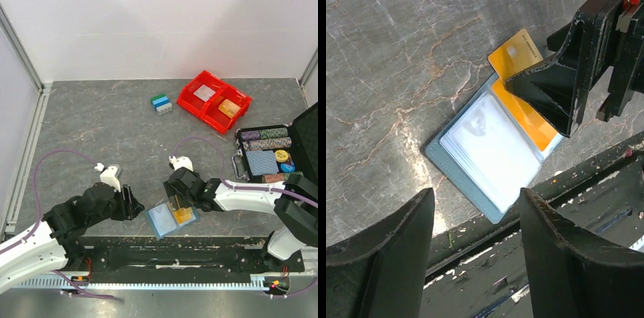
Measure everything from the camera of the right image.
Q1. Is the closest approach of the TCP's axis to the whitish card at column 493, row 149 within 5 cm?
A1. no

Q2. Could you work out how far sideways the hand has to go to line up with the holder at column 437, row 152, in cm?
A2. 3.4 cm left, approximately.

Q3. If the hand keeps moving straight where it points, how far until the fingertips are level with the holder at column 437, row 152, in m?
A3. The holder at column 437, row 152 is 0.077 m ahead.

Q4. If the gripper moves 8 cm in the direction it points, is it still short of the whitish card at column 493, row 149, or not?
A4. yes

